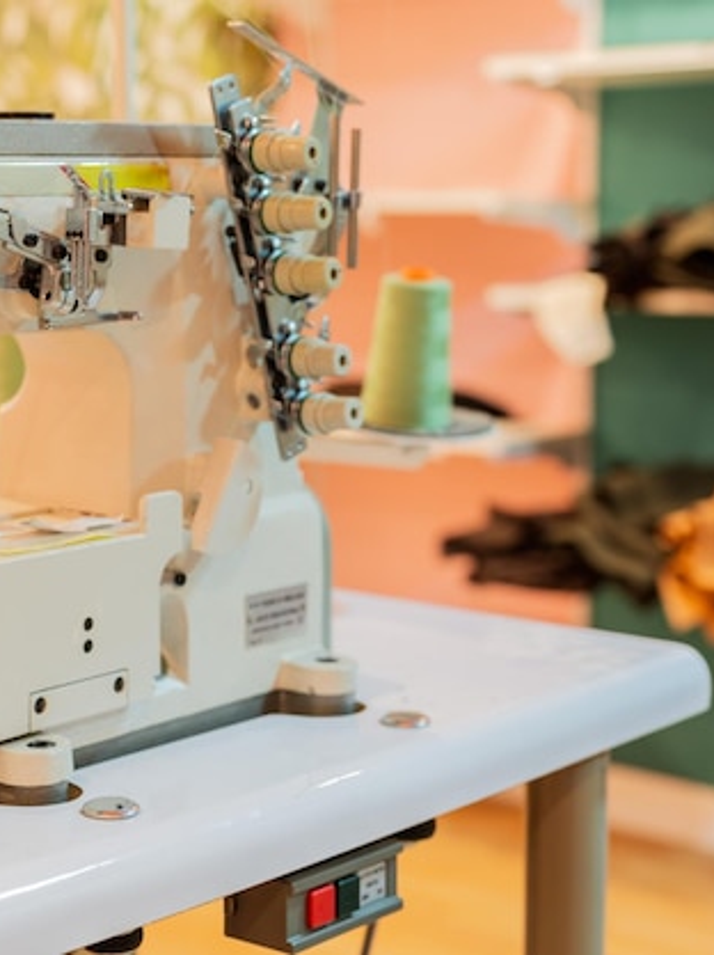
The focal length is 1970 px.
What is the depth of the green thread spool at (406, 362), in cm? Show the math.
Edge pixels: (407, 269), (406, 433)
True span ≈ 17.5 cm
Span in pixels = sqrt((407 - 406)^2 + (433 - 269)^2) = 164 px
Distance from the camera = focal length * true span / span in pixels = 1970 * 17.5 / 164 = 210.2 cm
